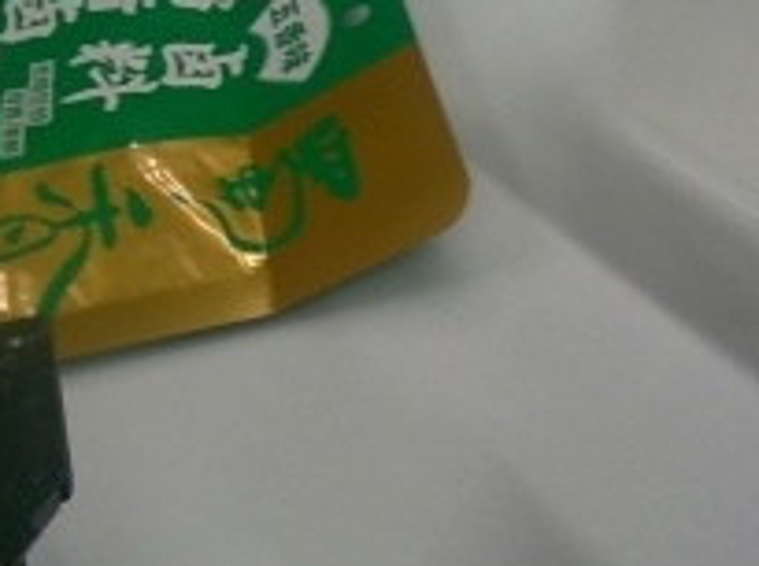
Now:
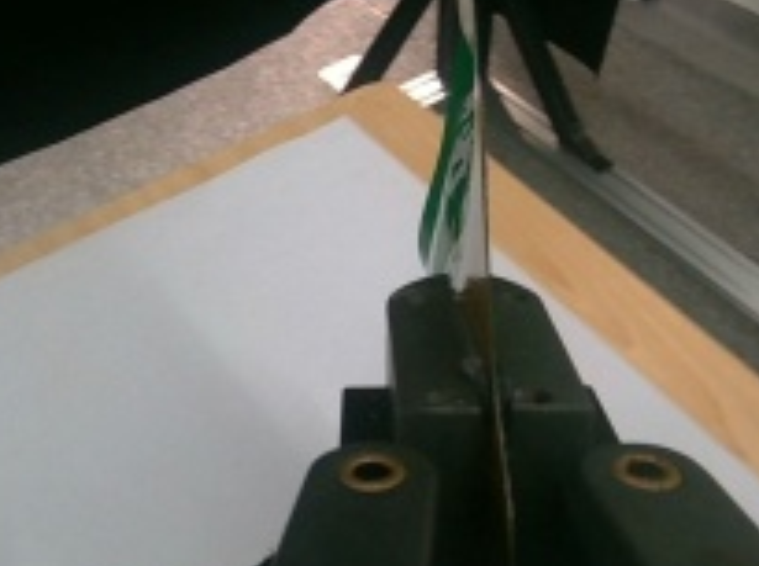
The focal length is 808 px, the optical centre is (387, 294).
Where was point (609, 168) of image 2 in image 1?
out of view
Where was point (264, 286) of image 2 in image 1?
out of view
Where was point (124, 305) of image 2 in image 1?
out of view
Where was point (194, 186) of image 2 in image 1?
out of view
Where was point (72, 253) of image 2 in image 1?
out of view
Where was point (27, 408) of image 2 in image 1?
out of view
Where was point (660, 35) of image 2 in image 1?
out of view
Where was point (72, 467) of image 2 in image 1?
out of view
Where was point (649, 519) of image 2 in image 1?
on the gripper
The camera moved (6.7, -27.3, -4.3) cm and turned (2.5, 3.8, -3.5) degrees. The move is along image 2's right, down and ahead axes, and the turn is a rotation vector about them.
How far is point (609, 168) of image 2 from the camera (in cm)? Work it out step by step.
In image 1: out of view, so can't triangulate
Estimated depth ~ 148.0 cm
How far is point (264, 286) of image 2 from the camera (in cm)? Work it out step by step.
In image 1: out of view, so can't triangulate
Estimated depth ~ 45.9 cm
